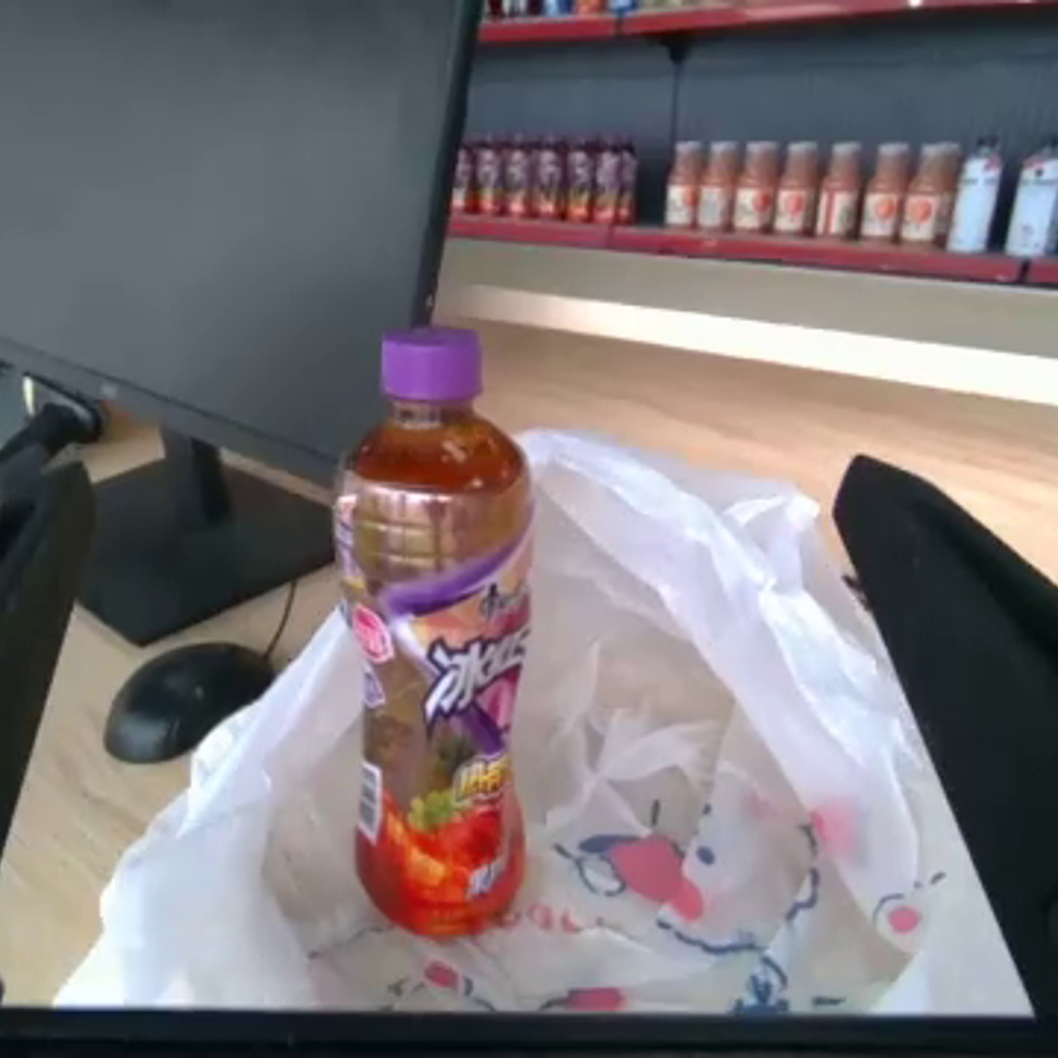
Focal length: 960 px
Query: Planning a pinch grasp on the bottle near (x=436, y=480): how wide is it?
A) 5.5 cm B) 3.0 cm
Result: A) 5.5 cm
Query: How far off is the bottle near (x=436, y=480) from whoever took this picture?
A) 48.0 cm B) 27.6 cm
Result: B) 27.6 cm
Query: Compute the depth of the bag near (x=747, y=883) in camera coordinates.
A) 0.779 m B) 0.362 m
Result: B) 0.362 m
